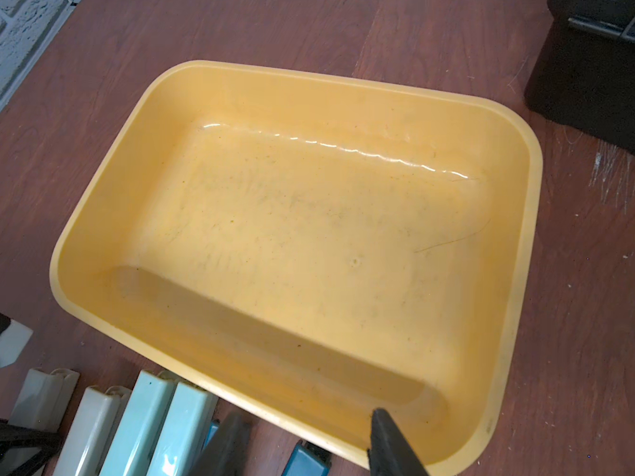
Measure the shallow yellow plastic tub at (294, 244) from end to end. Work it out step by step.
Physical size: about 35.7 cm
Endpoints: (73, 212), (521, 302)
Apparent size = sqrt((521 - 73)^2 + (302 - 212)^2) = 457 px
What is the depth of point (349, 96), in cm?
28.2
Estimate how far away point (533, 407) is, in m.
0.23
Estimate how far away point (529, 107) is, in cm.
30.3
